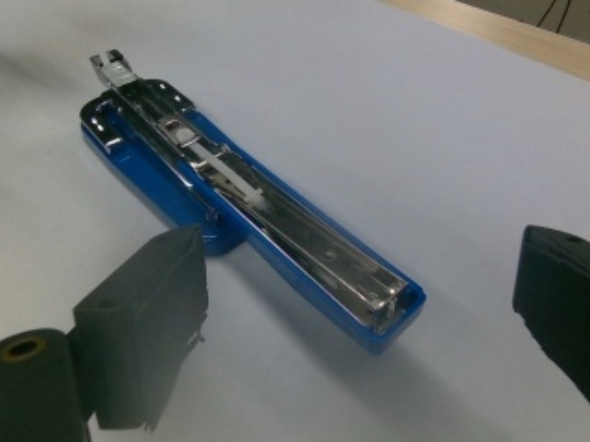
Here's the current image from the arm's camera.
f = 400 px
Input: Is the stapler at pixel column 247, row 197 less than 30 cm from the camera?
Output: yes
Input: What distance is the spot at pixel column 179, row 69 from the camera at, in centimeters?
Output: 28.6 cm
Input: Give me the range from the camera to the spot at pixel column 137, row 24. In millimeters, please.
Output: 336 mm
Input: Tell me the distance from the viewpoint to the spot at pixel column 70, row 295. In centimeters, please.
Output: 17.1 cm
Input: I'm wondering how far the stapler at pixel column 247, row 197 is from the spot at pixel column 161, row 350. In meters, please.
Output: 0.090 m
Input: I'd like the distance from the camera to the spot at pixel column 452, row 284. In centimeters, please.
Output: 16.2 cm
